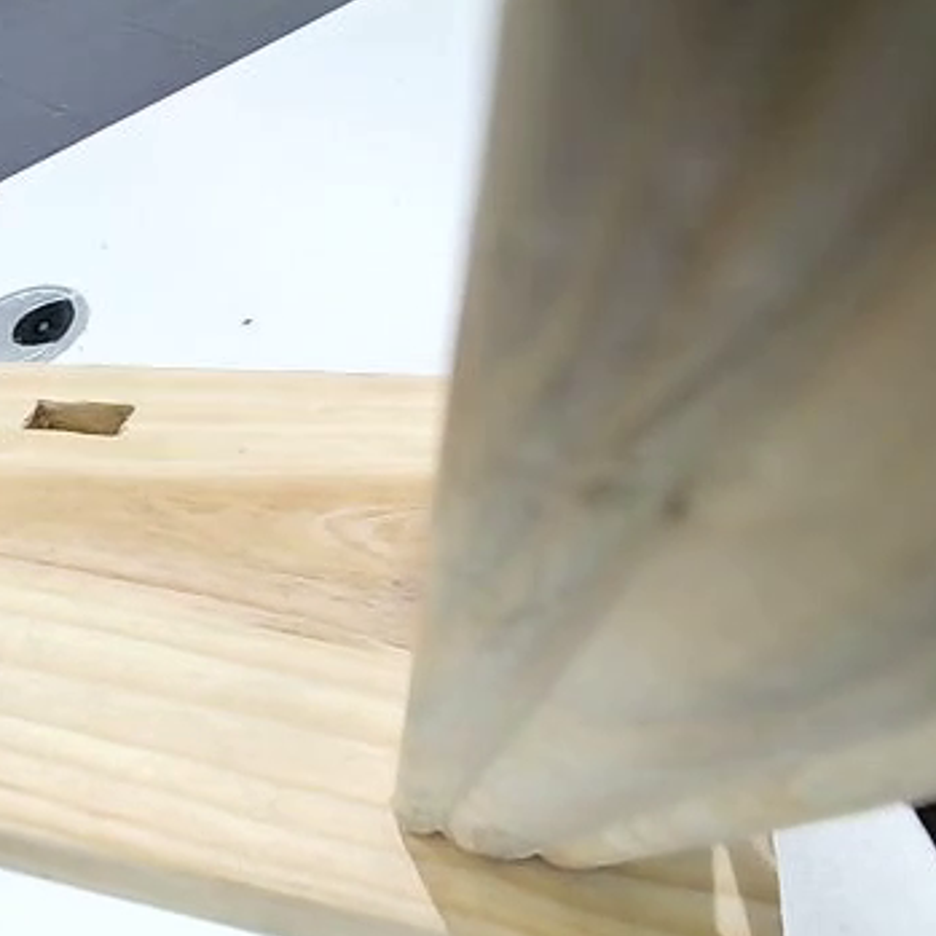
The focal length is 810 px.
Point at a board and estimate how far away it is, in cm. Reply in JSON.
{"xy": [162, 591], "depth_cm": 20.5}
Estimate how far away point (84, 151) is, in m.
0.507
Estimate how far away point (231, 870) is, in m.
0.158
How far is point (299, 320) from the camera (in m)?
0.344
